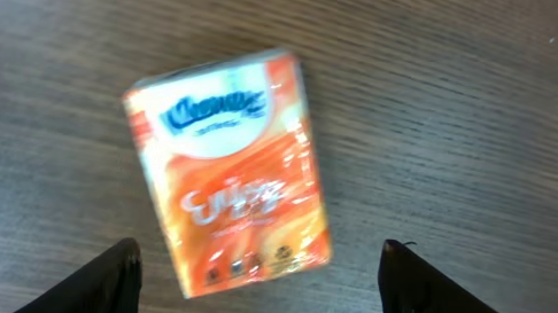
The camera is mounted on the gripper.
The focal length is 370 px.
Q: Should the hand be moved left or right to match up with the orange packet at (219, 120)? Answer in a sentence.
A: Relative to the gripper, the orange packet at (219, 120) is on the left.
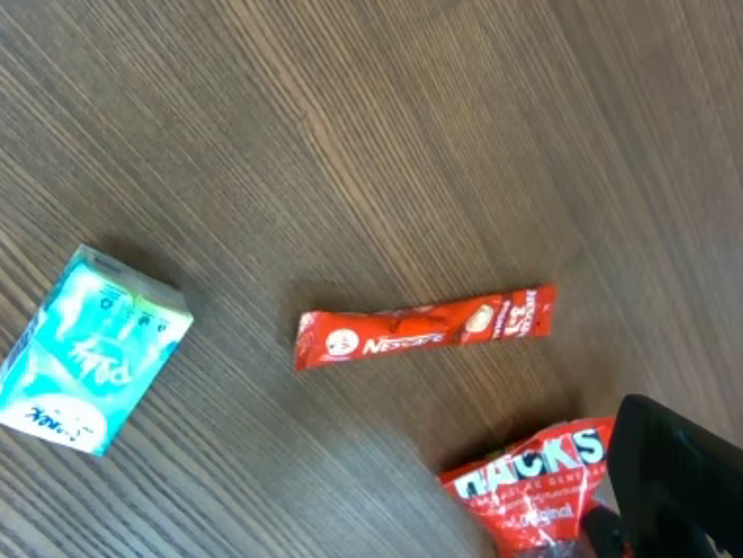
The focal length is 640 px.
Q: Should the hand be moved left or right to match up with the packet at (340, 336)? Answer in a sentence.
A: Relative to the gripper, the packet at (340, 336) is on the right.
